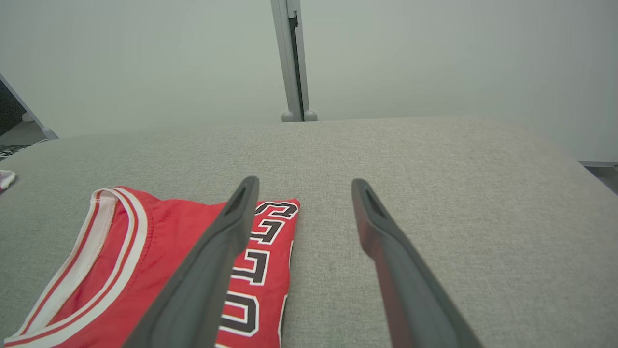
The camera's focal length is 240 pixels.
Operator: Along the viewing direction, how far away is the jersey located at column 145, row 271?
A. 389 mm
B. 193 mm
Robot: B
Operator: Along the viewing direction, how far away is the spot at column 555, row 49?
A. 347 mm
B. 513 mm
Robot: B
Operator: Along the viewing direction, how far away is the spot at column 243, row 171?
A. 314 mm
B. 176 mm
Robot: A
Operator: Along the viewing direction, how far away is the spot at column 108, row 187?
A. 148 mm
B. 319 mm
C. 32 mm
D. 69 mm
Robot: B
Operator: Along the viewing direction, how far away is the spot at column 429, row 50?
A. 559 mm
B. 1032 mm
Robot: A
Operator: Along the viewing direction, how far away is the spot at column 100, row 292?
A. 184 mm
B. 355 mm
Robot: A
